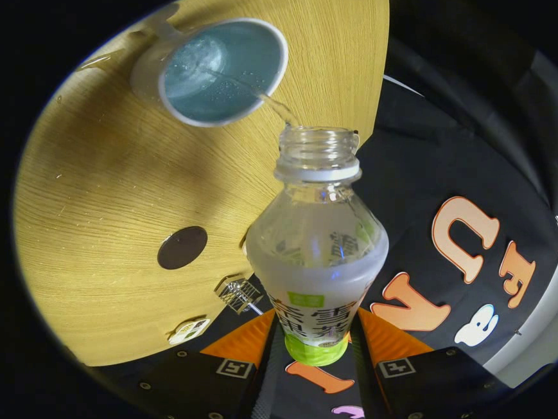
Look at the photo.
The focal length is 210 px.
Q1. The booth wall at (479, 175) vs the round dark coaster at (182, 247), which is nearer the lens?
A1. The round dark coaster.

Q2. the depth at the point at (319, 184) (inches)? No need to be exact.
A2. 3 in.

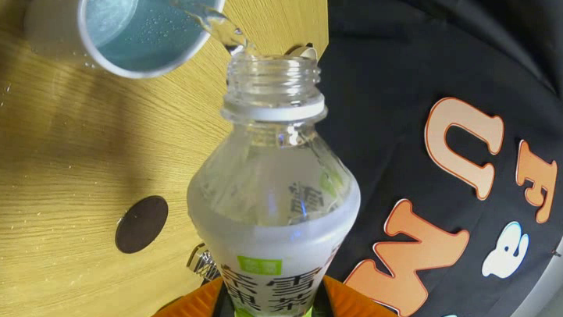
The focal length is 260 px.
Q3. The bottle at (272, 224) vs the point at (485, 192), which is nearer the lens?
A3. The bottle at (272, 224).

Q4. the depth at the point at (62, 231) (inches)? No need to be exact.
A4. 7 in.

